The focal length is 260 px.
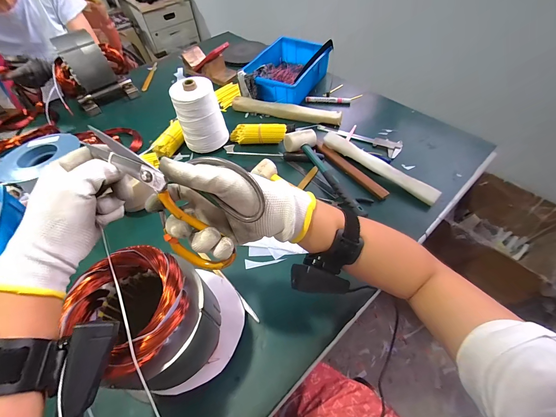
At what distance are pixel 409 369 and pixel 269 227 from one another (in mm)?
1138

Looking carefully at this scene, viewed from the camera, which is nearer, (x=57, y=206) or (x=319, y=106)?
(x=57, y=206)

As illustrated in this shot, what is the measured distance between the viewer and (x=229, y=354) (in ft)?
1.328

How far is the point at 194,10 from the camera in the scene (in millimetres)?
2251

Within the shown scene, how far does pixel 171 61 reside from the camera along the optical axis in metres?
1.078

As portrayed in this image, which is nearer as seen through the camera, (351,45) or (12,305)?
(12,305)

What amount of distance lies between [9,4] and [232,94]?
772mm

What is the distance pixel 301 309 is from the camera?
449 millimetres

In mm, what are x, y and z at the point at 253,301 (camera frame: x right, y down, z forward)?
(-44, 167, 461)

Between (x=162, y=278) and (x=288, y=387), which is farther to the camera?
(x=288, y=387)

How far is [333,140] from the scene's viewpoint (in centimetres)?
64.9

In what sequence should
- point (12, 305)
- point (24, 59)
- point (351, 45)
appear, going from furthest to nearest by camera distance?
point (351, 45) → point (24, 59) → point (12, 305)

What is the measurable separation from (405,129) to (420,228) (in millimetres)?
364

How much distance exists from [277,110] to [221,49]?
1.023 ft

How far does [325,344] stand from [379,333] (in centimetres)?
81.0

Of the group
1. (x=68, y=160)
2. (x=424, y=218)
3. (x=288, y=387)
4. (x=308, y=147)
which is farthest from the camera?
(x=308, y=147)

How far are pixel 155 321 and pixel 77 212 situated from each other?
0.136 metres

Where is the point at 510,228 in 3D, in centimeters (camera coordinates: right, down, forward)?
(109.8, 9.4, 120.6)

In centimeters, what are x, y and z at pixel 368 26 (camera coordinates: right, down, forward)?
(46.0, -92.3, 129.9)

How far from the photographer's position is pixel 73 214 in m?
0.224

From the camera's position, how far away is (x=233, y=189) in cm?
22.7

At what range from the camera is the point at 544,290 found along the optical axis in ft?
2.729

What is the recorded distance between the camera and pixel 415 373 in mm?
1028
